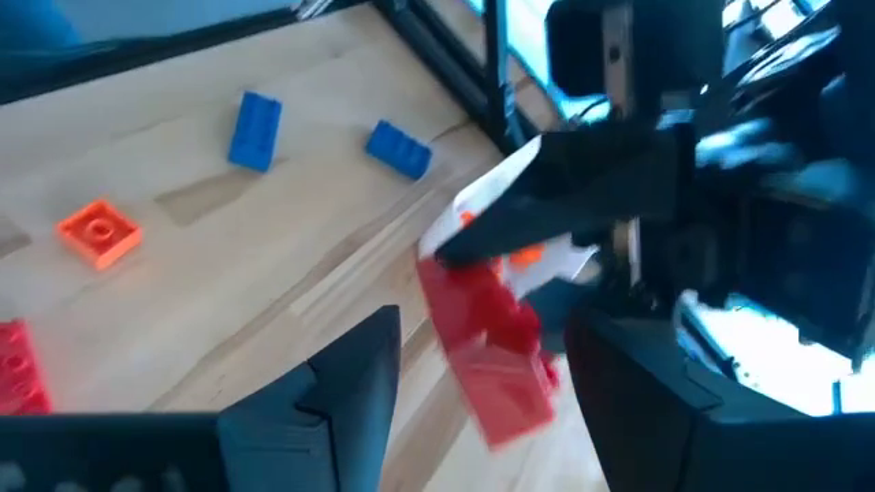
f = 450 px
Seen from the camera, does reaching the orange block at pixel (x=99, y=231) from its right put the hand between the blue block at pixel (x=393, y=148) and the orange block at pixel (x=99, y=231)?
Yes.
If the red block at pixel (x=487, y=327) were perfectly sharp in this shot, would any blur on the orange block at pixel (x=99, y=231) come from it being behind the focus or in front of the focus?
Behind the focus.
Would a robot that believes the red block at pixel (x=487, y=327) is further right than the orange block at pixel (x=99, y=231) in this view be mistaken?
No.
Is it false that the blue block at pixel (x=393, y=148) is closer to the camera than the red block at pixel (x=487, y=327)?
Yes.
